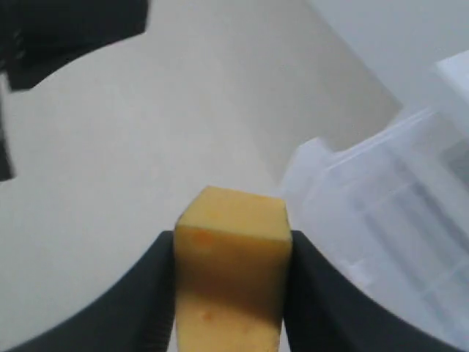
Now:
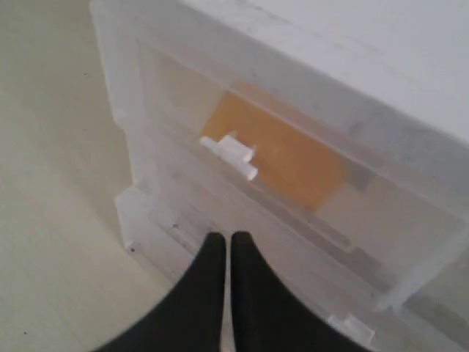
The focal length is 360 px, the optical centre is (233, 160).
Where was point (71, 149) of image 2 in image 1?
[258, 136]
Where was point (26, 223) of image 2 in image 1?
[230, 183]
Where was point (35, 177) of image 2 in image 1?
[235, 151]
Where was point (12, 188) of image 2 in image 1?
[220, 155]
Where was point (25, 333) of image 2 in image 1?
hidden
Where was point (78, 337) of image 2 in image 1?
hidden
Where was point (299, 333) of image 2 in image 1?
on the gripper
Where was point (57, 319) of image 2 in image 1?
hidden
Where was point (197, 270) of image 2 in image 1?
on the gripper
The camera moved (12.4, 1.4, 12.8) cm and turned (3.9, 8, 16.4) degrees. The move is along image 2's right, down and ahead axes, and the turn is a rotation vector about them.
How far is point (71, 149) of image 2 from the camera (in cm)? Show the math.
In image 1: (258, 136)
Lens distortion: small
Corrected for the turn = (258, 136) rotated by (-3.9, -8, -16.4) degrees = (204, 161)
Parallax in x = 204 - 71 = 133 px
Pixels from centre = 204 - 233 = -29 px
Depth = (focal length · move right - pixels from centre · move ahead) / parallax = (360 · 12.4 - (-29) · 12.8) / 133 = (4464 - (-371.2)) / 133 = 4835.2 / 133 = 36.4 cm
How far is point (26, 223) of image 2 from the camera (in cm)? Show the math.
In image 1: (230, 183)
Lens distortion: small
Corrected for the turn = (230, 183) rotated by (-3.9, -8, -16.4) degrees = (190, 215)
Parallax in x = 190 - 26 = 164 px
Pixels from centre = 190 - 233 = -43 px
Depth = (focal length · move right - pixels from centre · move ahead) / parallax = (360 · 12.4 - (-43) · 12.8) / 164 = (4464 - (-550.4)) / 164 = 5014.4 / 164 = 30.6 cm
